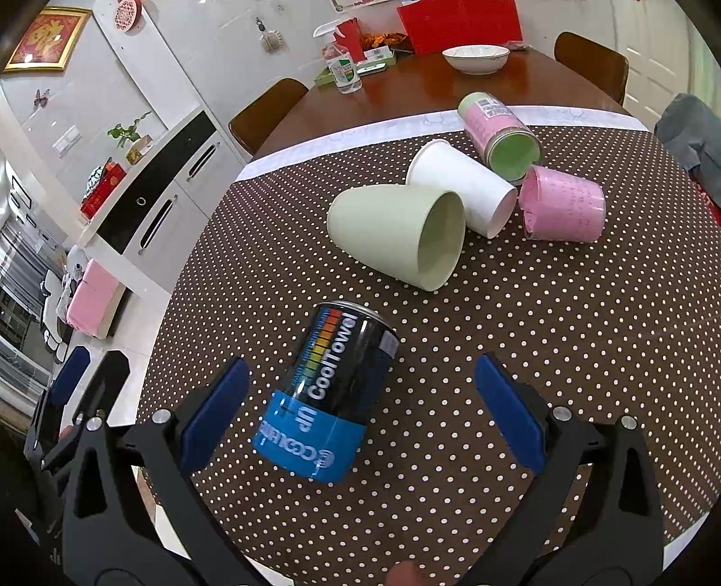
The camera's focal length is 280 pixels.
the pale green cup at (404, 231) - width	7 cm.
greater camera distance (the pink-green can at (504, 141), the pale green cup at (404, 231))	The pink-green can.
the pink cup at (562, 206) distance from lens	17 cm.
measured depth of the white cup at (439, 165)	22 cm.
